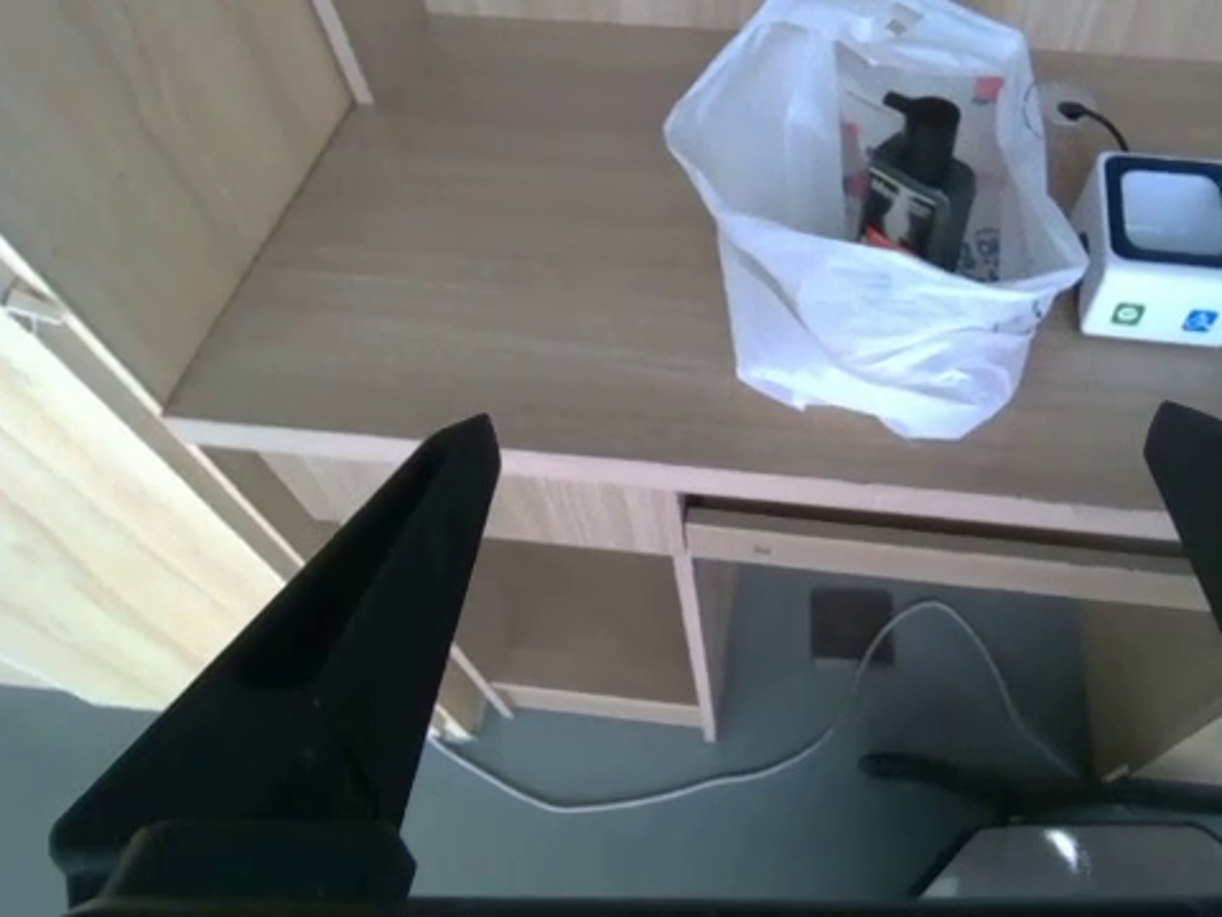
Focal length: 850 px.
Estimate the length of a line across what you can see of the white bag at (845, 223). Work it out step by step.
Actual size ~ 21.4 cm
Opposite edges: (721, 259), (1044, 168)
Apparent size = sqrt((1044 - 721)**2 + (259 - 168)**2) = 336 px
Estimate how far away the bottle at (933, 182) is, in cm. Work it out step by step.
Actual size ~ 6.2 cm
Opposite edges: (868, 169), (973, 190)
Apparent size = sqrt((973 - 868)**2 + (190 - 169)**2) = 107 px
Depth = focal length * actual size / apparent size = 850 * 6.2 / 107 = 49.3 cm
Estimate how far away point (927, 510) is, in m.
0.49
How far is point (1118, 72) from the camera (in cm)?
70.6
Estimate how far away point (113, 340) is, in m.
0.47
